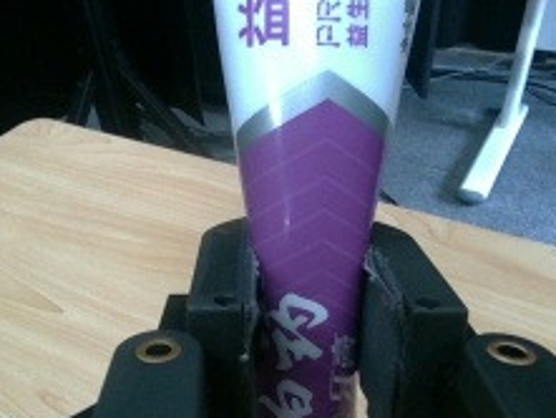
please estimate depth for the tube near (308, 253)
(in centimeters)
8.6 cm
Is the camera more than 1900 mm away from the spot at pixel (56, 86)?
Nope
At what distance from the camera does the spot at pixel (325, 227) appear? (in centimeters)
8.5 cm
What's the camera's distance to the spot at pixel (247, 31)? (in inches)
3.1 in
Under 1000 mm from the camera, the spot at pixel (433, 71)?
Nope
